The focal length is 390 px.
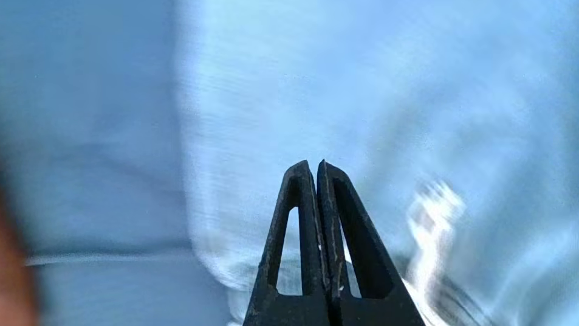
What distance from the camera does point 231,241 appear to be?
0.806 feet

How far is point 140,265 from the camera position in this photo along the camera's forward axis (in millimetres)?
272

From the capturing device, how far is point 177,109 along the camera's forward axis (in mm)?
253

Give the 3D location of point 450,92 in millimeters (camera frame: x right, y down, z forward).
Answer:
(88, -39, 218)

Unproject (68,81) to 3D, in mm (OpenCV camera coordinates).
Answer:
(-149, -55, 260)

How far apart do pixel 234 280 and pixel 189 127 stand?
104 mm

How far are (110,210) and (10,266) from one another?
0.08 metres

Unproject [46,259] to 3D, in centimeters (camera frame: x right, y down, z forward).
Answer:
(-17.5, 6.9, 27.2)

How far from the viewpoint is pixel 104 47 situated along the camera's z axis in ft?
0.84

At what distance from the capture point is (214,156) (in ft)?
0.81

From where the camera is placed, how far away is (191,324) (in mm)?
272

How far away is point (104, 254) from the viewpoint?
10.80 inches

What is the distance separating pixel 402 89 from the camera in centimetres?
22.0

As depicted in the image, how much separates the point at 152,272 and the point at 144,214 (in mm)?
43

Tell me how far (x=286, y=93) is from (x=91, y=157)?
0.472 feet

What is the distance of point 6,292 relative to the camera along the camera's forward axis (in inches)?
10.53

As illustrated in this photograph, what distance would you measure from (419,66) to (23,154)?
0.864ft

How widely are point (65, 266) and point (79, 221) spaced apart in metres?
0.04
